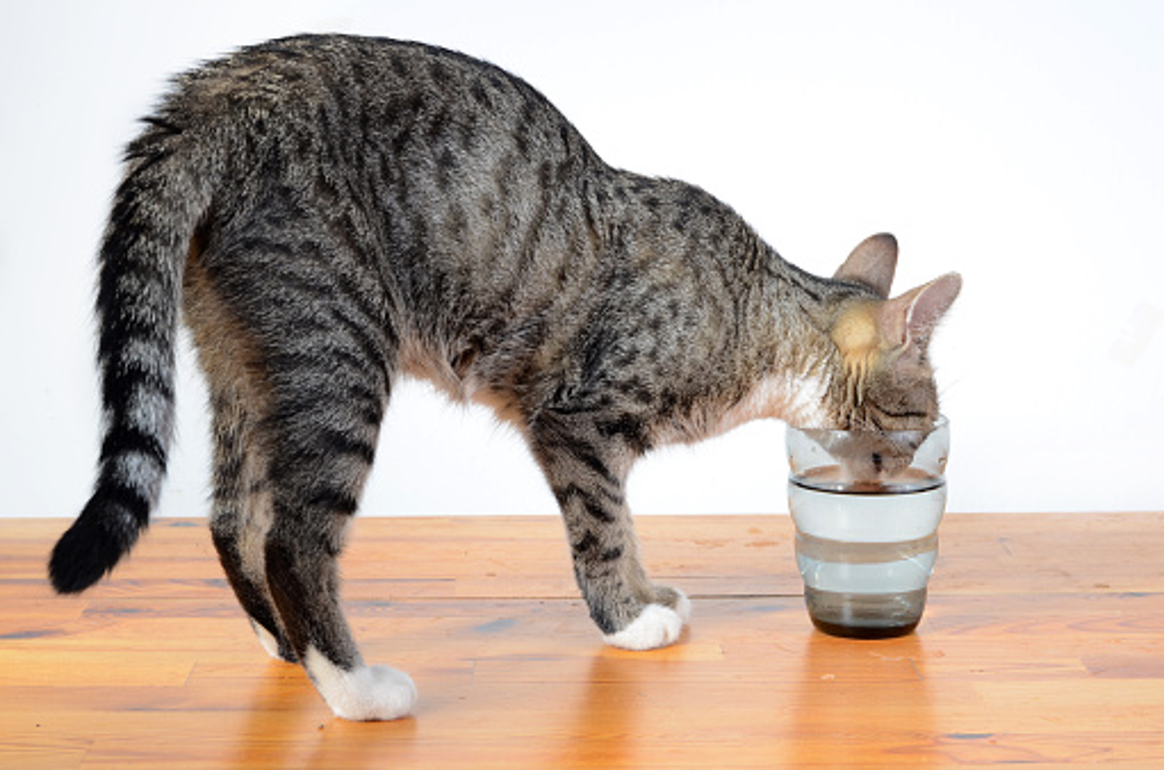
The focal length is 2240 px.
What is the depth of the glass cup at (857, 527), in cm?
117.5
